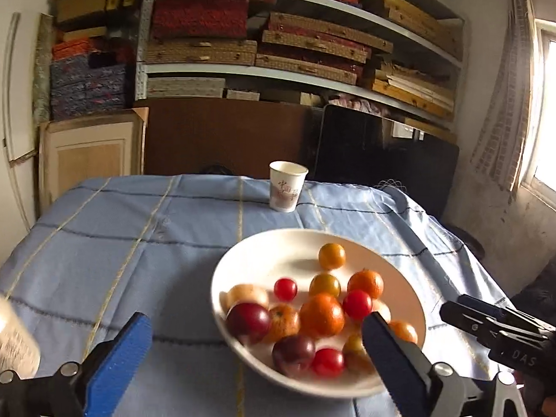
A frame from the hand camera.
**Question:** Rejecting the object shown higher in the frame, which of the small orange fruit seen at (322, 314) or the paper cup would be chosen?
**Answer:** the small orange fruit

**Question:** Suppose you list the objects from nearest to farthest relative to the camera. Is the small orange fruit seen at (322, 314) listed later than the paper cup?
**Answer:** no

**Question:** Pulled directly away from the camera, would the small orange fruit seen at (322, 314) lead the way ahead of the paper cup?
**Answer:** no

